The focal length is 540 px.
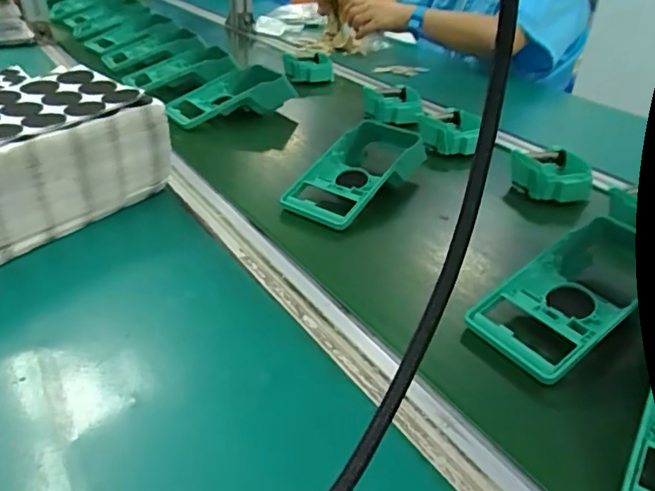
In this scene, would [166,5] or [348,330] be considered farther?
[166,5]

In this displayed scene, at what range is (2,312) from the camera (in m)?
0.410

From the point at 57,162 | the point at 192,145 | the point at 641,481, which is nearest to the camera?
the point at 641,481

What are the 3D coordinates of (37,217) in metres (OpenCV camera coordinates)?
(-0.246, -0.024, 0.460)

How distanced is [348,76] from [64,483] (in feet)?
2.961

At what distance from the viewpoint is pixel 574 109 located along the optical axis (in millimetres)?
1033

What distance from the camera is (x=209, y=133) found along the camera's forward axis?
0.758 m

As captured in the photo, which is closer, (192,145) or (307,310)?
(307,310)

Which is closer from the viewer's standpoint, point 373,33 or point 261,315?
point 261,315

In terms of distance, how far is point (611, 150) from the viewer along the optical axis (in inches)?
37.61

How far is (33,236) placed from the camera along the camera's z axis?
462 mm

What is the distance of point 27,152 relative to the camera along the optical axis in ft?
1.422

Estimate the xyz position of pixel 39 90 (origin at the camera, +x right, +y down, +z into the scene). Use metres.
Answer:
(-0.275, -0.148, 0.519)

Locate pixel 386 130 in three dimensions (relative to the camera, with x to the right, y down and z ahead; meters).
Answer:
(0.070, -0.137, 0.645)

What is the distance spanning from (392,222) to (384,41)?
71.0 cm

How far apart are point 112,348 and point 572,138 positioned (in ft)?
2.925

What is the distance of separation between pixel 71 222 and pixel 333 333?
0.865 ft

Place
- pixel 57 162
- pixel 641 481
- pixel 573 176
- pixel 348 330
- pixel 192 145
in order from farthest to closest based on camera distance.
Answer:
pixel 192 145, pixel 573 176, pixel 57 162, pixel 348 330, pixel 641 481

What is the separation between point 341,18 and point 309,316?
932mm

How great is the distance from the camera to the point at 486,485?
302mm

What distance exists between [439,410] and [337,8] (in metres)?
1.027

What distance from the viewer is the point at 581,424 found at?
34.5 cm

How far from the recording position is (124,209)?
20.70 inches
